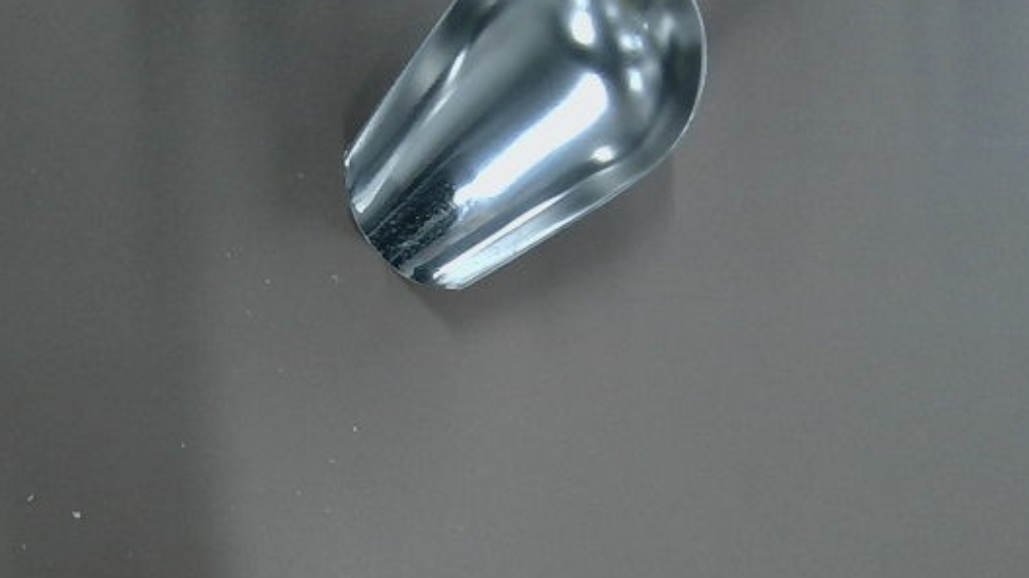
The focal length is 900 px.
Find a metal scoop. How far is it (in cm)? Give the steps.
Location: (555, 82)
Endpoints: (452, 8), (639, 177)
Apparent size = sqrt((639 - 452)**2 + (177 - 8)**2) = 252 px
Actual size ~ 9.4 cm
Depth = focal length * actual size / apparent size = 900 * 9.4 / 252 = 33.6 cm
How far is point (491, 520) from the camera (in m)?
0.38
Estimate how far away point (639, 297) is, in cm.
37.7
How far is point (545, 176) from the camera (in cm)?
34.7
